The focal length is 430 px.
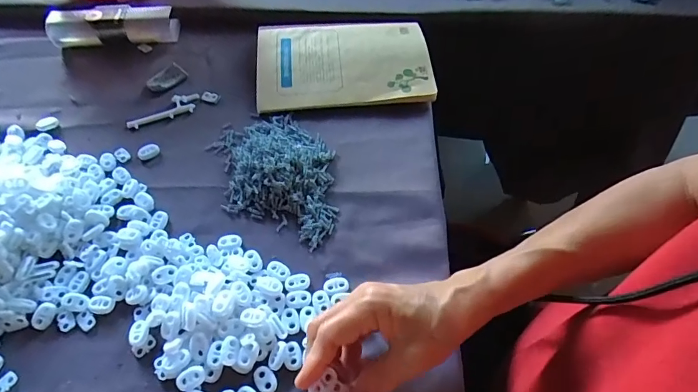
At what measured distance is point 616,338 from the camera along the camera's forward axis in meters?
0.282

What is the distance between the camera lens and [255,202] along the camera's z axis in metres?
0.433

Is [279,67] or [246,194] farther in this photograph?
[279,67]

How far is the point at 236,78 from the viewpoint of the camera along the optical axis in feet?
1.736

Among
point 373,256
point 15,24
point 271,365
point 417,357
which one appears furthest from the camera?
point 15,24

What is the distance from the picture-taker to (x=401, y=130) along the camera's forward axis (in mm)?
495

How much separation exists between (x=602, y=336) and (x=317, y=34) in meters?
0.454

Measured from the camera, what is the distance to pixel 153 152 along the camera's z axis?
47.5 cm

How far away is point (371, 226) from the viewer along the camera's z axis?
42.7 cm

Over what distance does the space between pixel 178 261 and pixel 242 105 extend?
20.4 centimetres

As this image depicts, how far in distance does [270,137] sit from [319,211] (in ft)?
0.340

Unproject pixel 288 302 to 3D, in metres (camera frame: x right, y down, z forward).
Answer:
(-0.053, 0.093, 0.378)

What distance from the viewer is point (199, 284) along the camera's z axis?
0.382 meters

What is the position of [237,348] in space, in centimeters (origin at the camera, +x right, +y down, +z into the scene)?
(-8.9, 12.3, 34.7)

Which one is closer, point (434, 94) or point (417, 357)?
point (417, 357)

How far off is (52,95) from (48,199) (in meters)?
0.191

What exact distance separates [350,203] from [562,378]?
0.234m

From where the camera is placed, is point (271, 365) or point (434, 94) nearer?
point (271, 365)

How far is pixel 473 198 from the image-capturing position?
1096mm

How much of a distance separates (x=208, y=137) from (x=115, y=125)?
0.114 m

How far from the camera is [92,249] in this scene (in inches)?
16.03

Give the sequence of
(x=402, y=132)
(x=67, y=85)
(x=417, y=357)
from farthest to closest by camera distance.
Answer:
(x=67, y=85), (x=402, y=132), (x=417, y=357)

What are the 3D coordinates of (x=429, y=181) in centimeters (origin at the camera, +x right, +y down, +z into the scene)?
(8.4, -1.5, 45.1)
